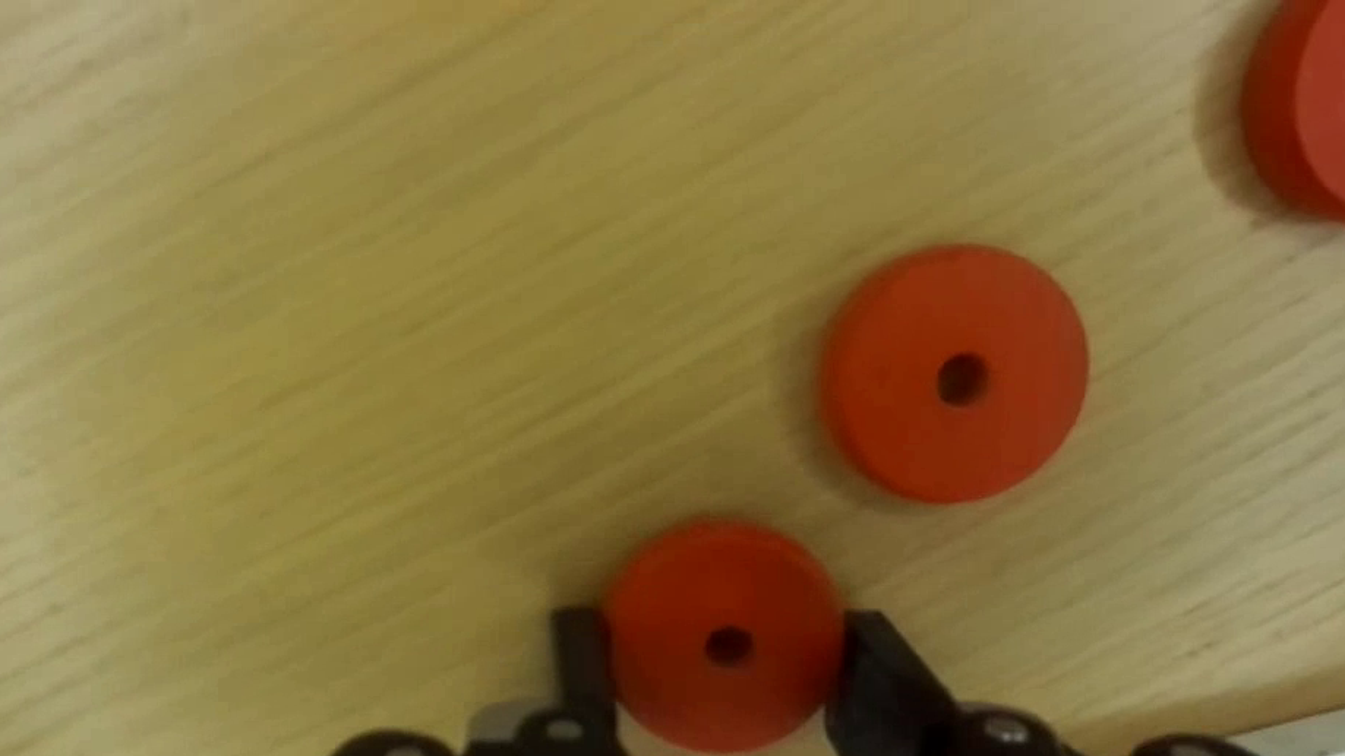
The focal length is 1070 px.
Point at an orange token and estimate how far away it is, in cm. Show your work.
Pixel: (954, 363)
Opposite edges: (821, 374), (1086, 374)
Span in the image = 1086 - 821 = 265 px
Physical span: about 3.7 cm
Distance = focal length * physical span / span in the image = 1070 * 3.7 / 265 = 14.9 cm
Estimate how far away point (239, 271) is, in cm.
15.4
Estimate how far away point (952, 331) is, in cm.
15.0
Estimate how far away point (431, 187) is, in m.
0.152
